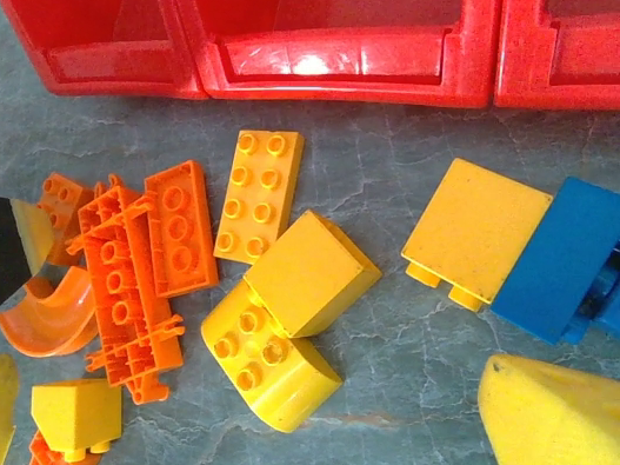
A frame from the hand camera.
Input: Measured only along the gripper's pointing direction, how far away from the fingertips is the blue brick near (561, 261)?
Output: 4.5 cm.
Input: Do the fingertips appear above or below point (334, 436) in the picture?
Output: Above.
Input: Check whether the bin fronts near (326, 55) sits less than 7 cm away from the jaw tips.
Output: Nope.
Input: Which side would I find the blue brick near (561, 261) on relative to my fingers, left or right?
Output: Right.
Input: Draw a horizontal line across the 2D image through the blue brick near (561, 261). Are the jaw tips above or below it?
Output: Below.
